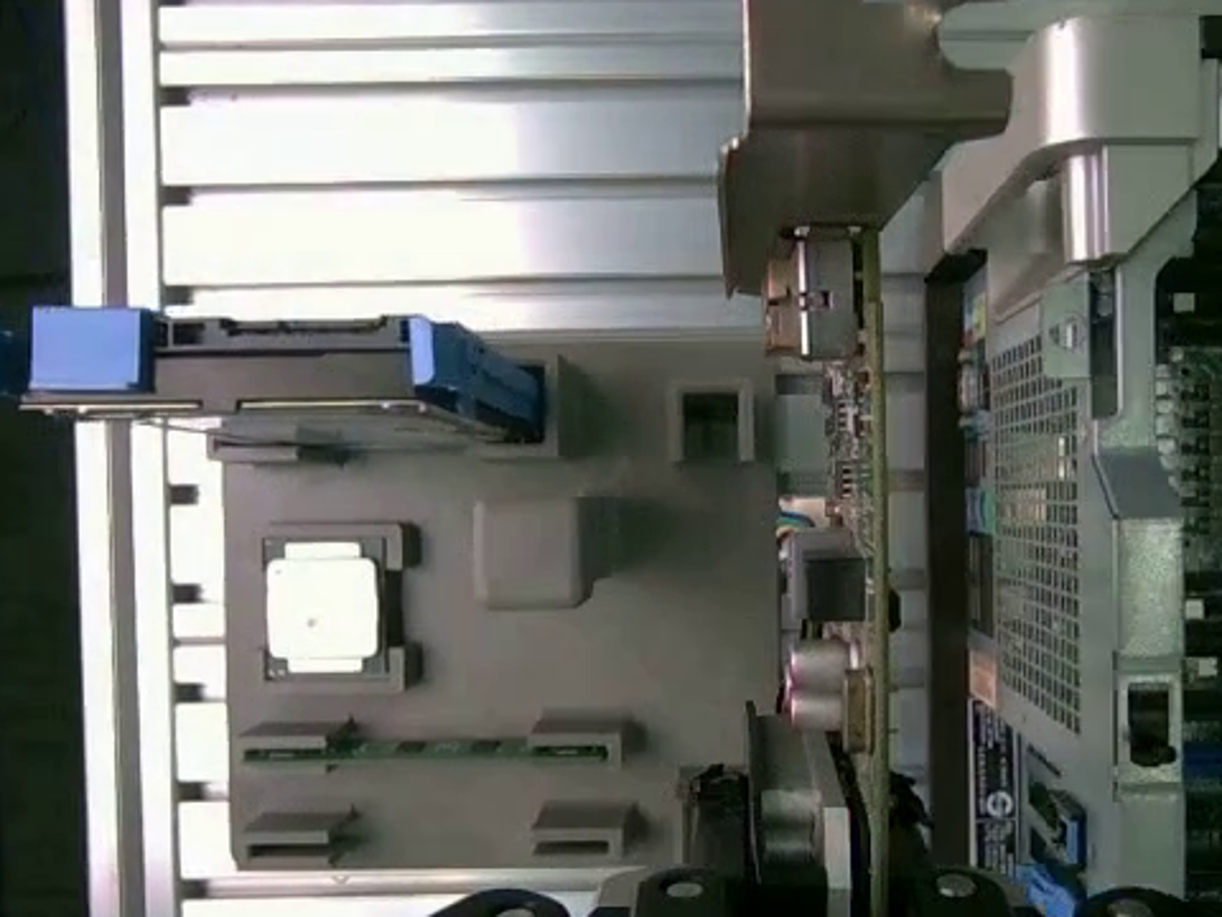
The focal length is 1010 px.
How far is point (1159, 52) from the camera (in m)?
0.234
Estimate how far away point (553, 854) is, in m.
0.377
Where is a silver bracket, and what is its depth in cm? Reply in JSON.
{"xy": [854, 100], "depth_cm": 9.9}
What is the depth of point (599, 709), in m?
0.398
